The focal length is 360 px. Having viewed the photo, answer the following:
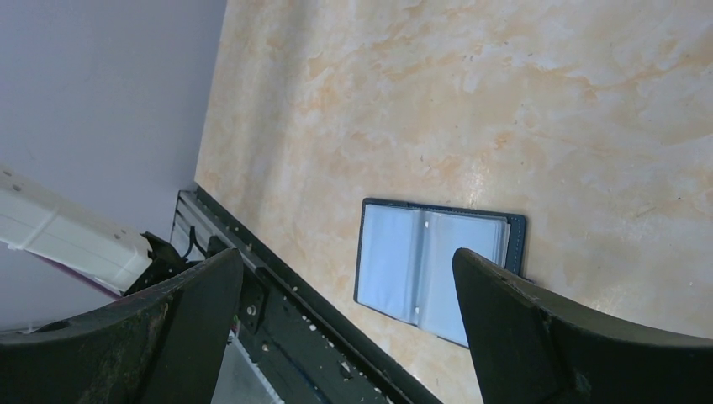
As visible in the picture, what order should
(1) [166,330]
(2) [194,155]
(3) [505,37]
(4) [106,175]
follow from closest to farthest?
1. (1) [166,330]
2. (3) [505,37]
3. (4) [106,175]
4. (2) [194,155]

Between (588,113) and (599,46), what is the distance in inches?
1.62

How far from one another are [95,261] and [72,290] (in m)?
0.390

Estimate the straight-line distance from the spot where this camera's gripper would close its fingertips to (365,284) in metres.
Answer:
0.203

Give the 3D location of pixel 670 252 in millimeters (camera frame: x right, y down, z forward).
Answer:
(169, 26, 193)

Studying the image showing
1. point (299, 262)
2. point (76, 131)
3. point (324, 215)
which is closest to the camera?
point (324, 215)

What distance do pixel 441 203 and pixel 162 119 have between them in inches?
24.43

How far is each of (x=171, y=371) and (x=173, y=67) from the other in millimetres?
727

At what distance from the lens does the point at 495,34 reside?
273mm

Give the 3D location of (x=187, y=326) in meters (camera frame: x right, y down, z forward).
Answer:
(-0.046, 0.033, 0.098)

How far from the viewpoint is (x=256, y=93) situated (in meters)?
0.543

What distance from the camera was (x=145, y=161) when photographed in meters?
0.704

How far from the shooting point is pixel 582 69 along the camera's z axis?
22.9 cm

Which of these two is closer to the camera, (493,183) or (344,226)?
(493,183)

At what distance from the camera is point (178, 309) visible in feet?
0.305

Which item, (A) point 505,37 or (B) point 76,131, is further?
(B) point 76,131

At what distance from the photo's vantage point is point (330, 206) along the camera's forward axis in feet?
1.324

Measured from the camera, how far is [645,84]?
205 millimetres

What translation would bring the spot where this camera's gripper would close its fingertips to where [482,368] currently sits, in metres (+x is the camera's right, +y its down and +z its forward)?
(0.044, 0.032, -0.034)

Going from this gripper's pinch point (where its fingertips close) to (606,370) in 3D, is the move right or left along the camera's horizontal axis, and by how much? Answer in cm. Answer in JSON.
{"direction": "right", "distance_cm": 4.5}

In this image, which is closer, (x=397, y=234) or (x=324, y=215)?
(x=397, y=234)

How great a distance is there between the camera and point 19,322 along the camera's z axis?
25.74 inches

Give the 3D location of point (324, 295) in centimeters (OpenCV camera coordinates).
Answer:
(-3.5, 10.1, 40.2)

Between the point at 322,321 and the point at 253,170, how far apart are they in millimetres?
251

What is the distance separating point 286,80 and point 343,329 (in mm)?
324

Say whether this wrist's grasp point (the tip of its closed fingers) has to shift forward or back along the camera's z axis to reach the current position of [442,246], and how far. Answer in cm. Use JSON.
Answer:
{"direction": "forward", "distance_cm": 13.8}

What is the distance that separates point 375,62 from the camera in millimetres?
365
